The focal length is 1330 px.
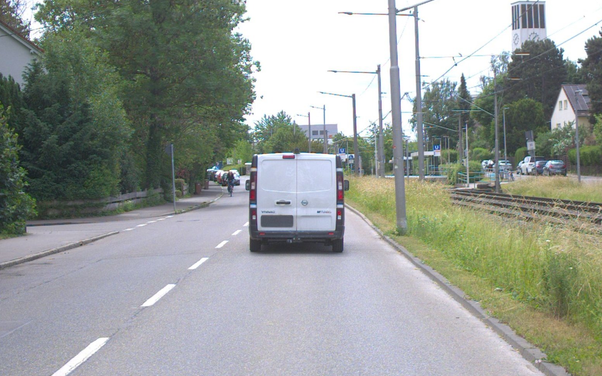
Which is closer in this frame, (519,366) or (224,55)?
(519,366)

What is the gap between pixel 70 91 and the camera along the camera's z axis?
182 ft

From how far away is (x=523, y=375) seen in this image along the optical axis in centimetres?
1025

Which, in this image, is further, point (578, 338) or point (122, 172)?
point (122, 172)

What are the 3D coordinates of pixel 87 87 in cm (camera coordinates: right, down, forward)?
(-899, -421, 5619)

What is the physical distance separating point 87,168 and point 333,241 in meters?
30.8

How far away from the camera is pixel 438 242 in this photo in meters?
26.2

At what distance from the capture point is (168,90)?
71.2 m

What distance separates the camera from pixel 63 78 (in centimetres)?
5864

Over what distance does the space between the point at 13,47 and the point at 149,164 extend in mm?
8906

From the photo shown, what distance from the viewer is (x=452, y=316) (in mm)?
14440

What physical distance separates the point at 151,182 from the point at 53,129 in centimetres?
1241

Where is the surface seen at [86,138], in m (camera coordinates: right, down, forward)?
(-8.69, -1.99, 54.09)

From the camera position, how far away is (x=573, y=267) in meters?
13.1

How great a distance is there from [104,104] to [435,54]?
53.9 feet

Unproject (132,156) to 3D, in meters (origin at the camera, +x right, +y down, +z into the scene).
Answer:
(-8.23, -1.53, 65.00)

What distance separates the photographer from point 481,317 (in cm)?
1438

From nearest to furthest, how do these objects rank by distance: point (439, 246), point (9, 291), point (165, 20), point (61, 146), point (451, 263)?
point (9, 291) < point (451, 263) < point (439, 246) < point (61, 146) < point (165, 20)

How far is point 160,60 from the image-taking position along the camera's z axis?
2641 inches

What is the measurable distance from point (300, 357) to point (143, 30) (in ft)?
188

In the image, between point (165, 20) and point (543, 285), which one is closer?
point (543, 285)

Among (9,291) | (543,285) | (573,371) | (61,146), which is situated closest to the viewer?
(573,371)

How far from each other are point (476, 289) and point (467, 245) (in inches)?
229
